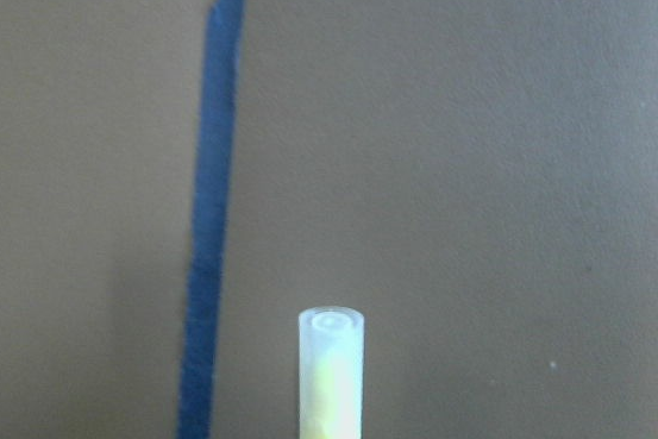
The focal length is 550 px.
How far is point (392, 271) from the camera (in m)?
0.158
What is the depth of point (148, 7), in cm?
15.0
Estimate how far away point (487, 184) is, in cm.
15.5
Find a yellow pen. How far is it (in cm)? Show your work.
Pixel: (331, 331)
Endpoints: (300, 402), (361, 402)
Span in the image = 361 - 300 = 61 px
Real span ≈ 1.5 cm
Distance from the camera = focal length × real span / span in the image = 550 × 1.5 / 61 = 13.5 cm
